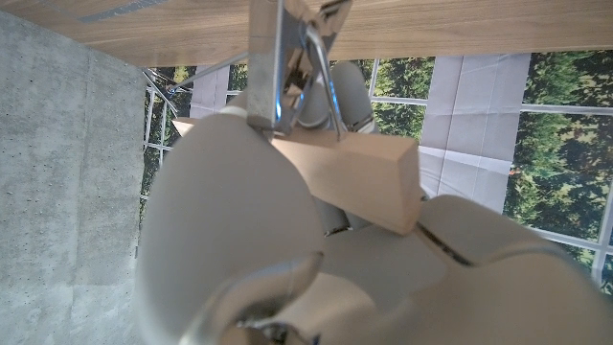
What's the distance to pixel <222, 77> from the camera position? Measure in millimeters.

693 millimeters

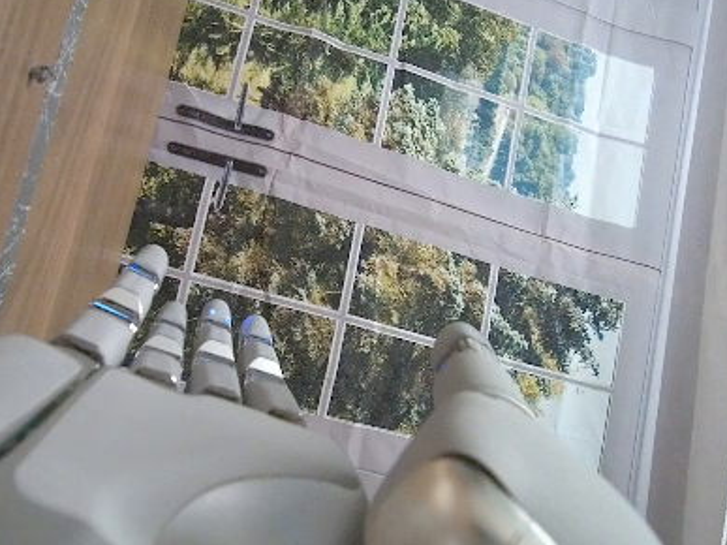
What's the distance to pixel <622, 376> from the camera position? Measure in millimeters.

669 millimeters

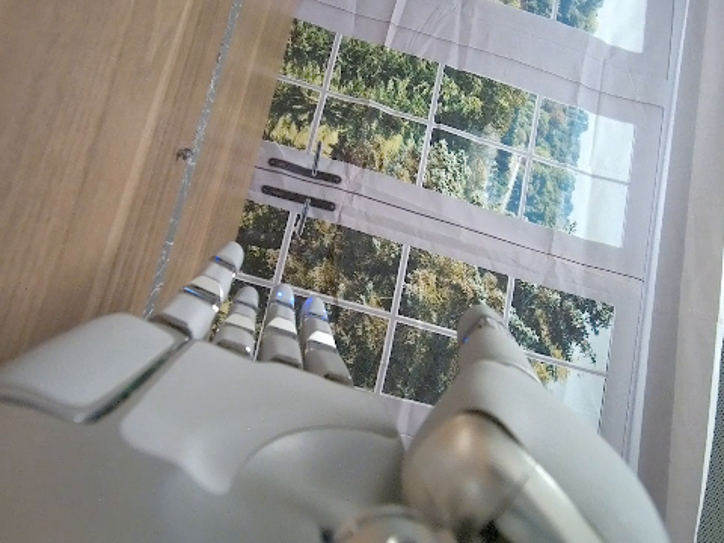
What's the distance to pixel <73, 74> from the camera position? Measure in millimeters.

129 millimeters

